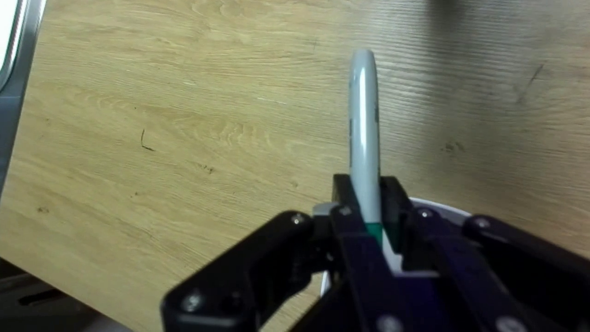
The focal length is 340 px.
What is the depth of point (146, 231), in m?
0.485
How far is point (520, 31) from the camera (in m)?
0.341
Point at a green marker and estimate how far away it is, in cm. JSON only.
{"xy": [364, 133], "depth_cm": 16.2}
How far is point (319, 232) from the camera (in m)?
0.123
